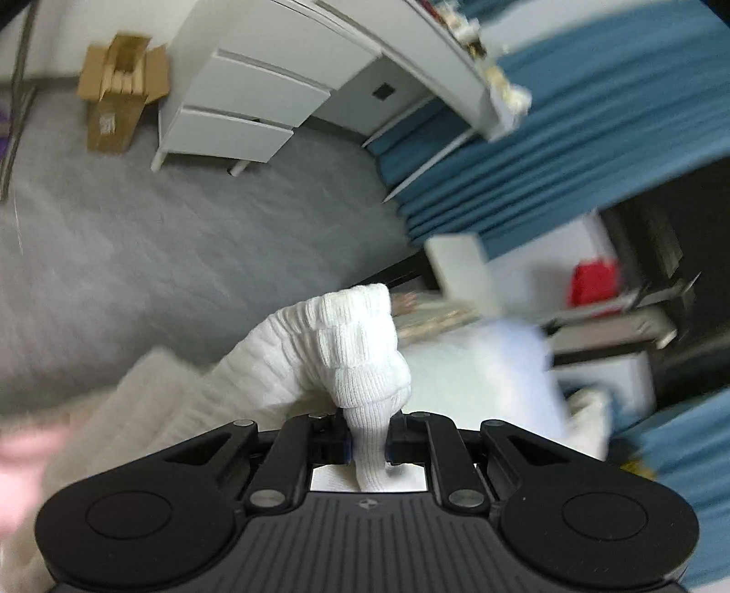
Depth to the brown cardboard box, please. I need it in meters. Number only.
0.535
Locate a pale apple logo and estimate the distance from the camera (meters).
Can't see any pale apple logo
